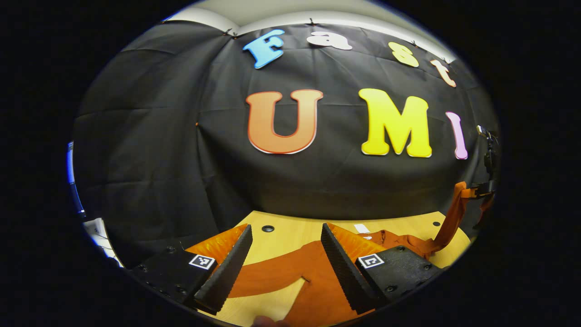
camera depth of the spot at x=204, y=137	61.1 centimetres
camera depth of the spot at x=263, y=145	56.9 centimetres
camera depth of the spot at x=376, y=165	47.4 centimetres
